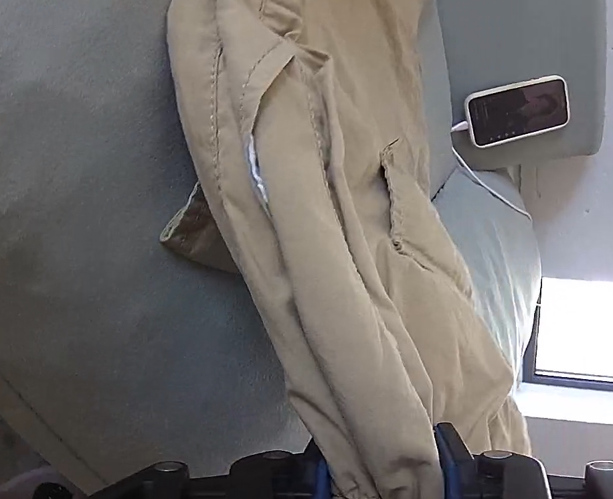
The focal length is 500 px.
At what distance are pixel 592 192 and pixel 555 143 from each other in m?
0.234

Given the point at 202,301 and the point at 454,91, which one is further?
the point at 454,91

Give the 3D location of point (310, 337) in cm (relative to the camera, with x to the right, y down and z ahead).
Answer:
(0.1, 2.1, 11.6)

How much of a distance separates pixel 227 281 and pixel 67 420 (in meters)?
0.083

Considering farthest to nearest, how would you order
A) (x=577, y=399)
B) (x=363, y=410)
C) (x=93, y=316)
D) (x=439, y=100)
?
(x=577, y=399), (x=439, y=100), (x=93, y=316), (x=363, y=410)

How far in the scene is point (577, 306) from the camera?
1165 mm

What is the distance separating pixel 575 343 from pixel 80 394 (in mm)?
1387

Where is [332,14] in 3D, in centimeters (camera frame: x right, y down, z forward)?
(1.1, -14.0, 27.3)

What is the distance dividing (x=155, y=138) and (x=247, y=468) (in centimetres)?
11.4

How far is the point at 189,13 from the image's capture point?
14.5 centimetres

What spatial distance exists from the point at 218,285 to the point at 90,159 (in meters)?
0.075

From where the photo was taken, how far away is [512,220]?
0.735m

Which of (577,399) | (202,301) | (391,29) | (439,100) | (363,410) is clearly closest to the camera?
(363,410)

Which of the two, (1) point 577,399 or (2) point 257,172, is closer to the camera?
(2) point 257,172

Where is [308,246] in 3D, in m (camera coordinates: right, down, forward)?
(0.000, -0.001, 0.117)

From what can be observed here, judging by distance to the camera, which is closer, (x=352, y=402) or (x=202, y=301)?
(x=352, y=402)

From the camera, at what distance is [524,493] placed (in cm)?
7.3

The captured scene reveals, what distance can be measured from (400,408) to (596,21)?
0.734 metres

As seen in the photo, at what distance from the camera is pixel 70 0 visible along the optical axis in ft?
0.395

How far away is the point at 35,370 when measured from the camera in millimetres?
144

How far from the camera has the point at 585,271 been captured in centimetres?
96.9

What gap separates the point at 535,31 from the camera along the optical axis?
607 millimetres

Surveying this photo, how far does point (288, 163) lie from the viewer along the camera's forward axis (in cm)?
12.2
